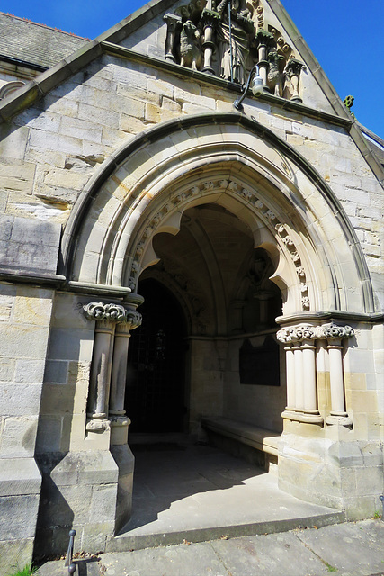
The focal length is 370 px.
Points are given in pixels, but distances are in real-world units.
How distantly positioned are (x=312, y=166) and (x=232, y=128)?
1169 millimetres

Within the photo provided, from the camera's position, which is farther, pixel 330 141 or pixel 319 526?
pixel 330 141

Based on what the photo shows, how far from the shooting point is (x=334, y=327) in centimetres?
427

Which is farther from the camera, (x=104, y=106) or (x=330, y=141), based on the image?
(x=330, y=141)

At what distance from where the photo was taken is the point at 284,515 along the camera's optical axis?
11.9 feet

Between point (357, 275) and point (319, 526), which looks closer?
point (319, 526)

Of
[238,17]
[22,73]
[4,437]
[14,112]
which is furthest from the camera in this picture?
[22,73]

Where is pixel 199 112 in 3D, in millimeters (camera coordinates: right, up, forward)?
(86, 2099, 4391)

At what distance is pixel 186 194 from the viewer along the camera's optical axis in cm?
439

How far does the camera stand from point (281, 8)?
5.37 meters

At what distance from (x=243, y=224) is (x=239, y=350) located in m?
2.54

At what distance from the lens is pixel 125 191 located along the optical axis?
380 centimetres

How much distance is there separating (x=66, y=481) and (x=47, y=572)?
1.96 ft

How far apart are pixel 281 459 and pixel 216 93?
4575mm

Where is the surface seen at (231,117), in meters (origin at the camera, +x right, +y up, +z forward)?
(0.49, 2.09, 4.49)

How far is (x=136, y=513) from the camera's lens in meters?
3.50

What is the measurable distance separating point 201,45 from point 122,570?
577cm

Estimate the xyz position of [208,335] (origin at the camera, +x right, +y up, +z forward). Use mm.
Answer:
(329, -960, 7441)

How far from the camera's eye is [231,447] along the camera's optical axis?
618 cm

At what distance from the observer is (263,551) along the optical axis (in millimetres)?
3121

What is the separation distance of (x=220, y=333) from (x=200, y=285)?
107 centimetres

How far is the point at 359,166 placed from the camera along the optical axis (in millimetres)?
5121

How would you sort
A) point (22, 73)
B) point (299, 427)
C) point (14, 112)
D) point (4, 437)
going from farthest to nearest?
point (22, 73) → point (299, 427) → point (14, 112) → point (4, 437)
